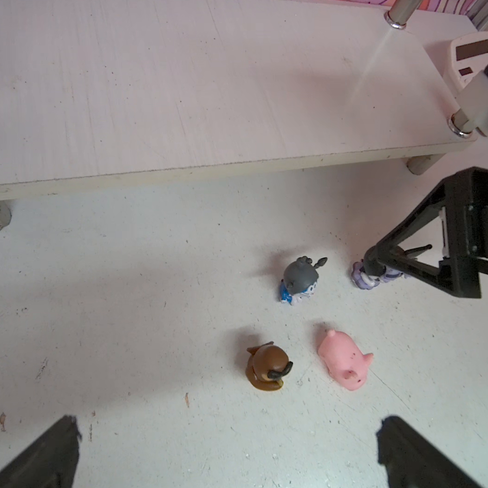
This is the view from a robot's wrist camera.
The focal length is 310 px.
Going sideways from the left border of the picture to the brown figurine, would the path cross the pink pig's horizontal position? -> no
If I put my fingers on the left side of the brown figurine, from the camera's view, are they between the brown figurine and the pink pig? -> no
